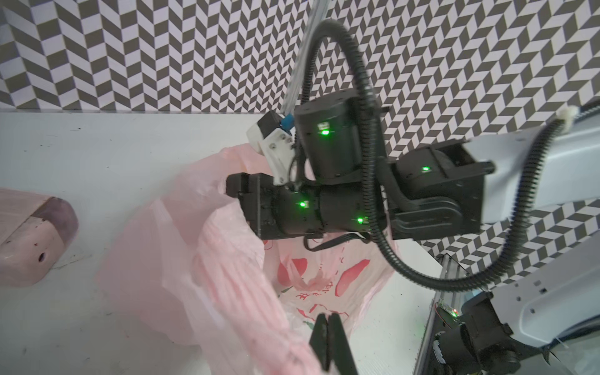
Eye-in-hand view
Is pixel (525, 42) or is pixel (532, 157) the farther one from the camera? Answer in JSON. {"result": "pixel (525, 42)"}
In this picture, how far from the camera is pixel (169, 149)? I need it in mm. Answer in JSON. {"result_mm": 413}
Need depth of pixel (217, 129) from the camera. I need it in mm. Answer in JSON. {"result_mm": 525}
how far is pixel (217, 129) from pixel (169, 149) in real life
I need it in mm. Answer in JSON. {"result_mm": 140}
